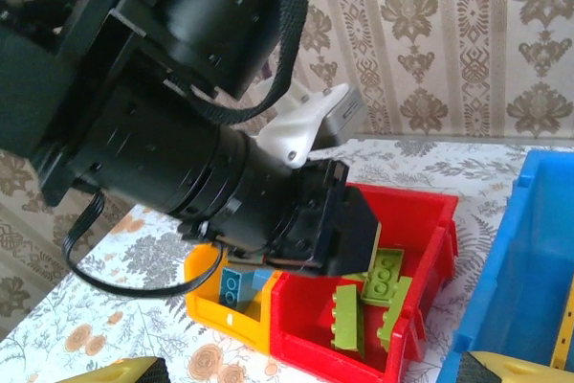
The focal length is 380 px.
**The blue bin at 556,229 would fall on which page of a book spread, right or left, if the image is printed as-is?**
right

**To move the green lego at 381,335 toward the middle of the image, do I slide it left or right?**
left

